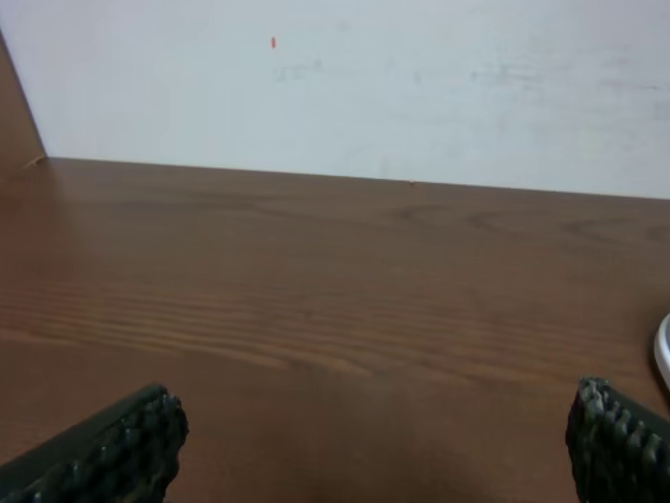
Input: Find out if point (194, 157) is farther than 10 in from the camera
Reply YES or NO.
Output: YES
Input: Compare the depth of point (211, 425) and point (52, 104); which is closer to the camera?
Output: Point (211, 425)
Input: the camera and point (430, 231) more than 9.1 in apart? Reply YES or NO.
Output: YES
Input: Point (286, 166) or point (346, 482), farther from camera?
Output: Point (286, 166)
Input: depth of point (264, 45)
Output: About 21.8 in
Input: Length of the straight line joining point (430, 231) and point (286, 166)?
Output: About 9.4 in
